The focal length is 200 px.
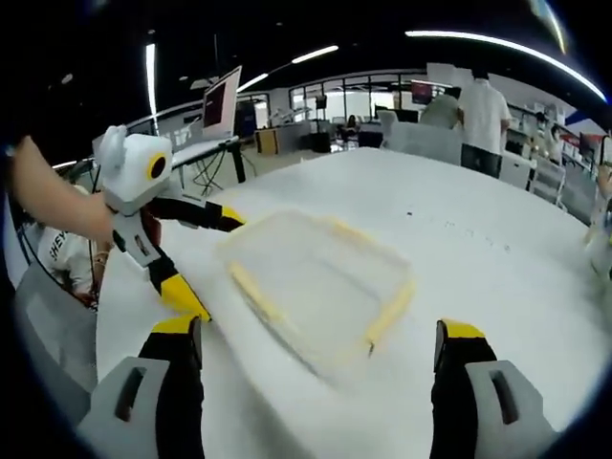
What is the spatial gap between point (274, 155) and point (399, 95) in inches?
142.90

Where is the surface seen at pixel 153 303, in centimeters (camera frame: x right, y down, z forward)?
(-23.1, 10.2, 21.3)

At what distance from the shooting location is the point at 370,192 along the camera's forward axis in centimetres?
45.6

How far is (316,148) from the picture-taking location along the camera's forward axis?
4.758 metres

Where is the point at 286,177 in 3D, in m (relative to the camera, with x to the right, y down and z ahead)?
(-0.083, -0.174, 0.614)

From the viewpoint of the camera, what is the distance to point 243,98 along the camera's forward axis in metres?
4.799

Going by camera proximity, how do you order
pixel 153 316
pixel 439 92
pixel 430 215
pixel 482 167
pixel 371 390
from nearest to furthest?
pixel 371 390
pixel 153 316
pixel 430 215
pixel 482 167
pixel 439 92

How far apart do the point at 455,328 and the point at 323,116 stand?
5702mm

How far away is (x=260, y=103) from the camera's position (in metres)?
5.045

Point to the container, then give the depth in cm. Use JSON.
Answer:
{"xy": [320, 282], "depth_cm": 23.9}

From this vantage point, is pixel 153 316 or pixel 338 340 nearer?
pixel 338 340

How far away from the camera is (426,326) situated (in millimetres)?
168

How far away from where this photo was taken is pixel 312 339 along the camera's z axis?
176 mm

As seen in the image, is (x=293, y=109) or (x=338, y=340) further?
(x=293, y=109)

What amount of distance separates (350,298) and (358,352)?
6.6cm

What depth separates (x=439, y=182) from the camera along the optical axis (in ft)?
1.668

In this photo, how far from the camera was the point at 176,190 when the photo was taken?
19.9 cm

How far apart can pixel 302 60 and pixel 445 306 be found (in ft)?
19.592
